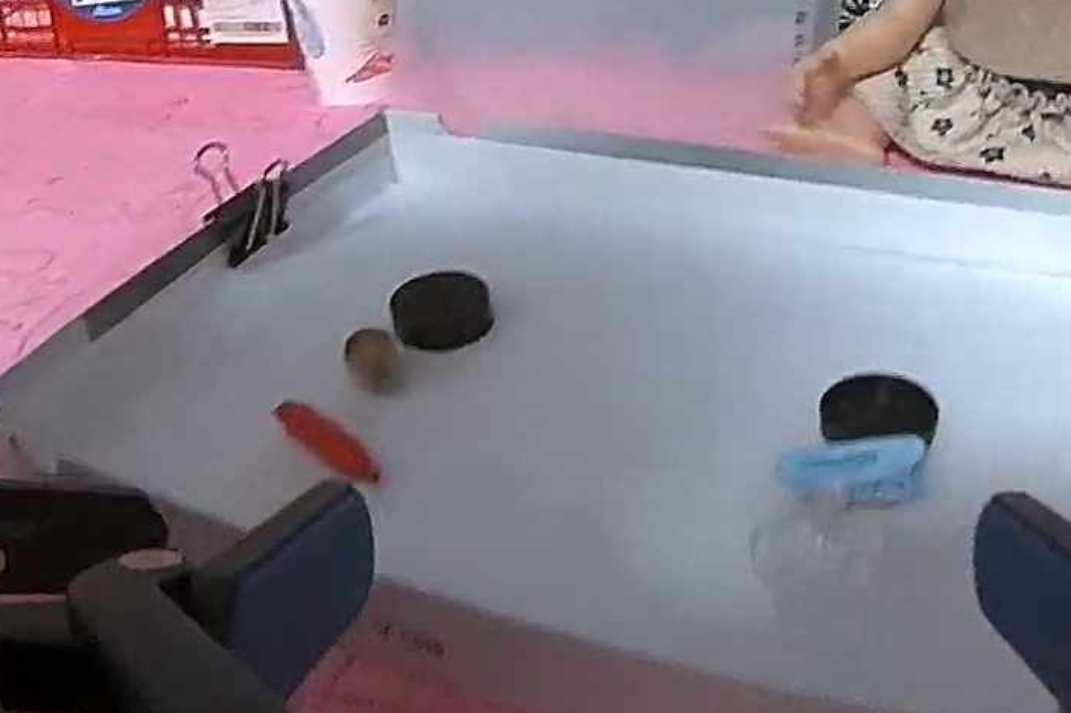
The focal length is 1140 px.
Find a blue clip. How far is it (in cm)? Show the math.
Location: (849, 472)
Opposite edges: (776, 479), (923, 465)
Span in the image = sqrt((923 - 776)^2 + (479 - 465)^2) = 148 px
True span: about 3.8 cm
Distance = focal length * true span / span in the image = 1140 * 3.8 / 148 = 29.3 cm
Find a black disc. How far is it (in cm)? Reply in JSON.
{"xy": [441, 307], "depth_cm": 36.0}
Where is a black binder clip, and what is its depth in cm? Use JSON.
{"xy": [251, 209], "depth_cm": 38.6}
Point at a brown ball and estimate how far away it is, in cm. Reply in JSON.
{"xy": [375, 356], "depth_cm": 33.3}
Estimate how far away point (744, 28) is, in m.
0.498
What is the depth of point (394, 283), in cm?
39.3
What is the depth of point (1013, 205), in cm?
38.1
